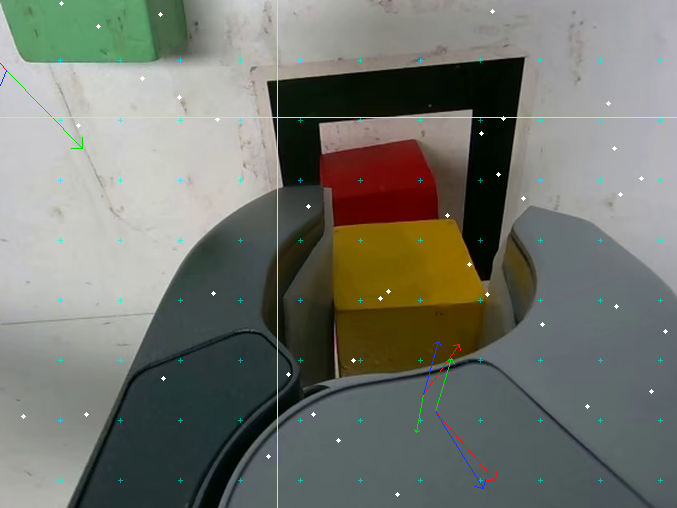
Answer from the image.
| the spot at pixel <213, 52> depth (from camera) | 17cm |
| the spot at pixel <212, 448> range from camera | 6cm |
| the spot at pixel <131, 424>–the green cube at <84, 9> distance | 12cm |
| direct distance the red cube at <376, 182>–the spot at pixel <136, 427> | 13cm |
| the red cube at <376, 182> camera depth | 17cm |
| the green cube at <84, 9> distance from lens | 13cm |
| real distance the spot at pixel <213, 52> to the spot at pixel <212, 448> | 15cm |
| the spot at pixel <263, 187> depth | 20cm |
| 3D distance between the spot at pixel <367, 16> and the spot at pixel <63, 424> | 30cm |
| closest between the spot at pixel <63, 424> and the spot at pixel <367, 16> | the spot at pixel <367, 16> |
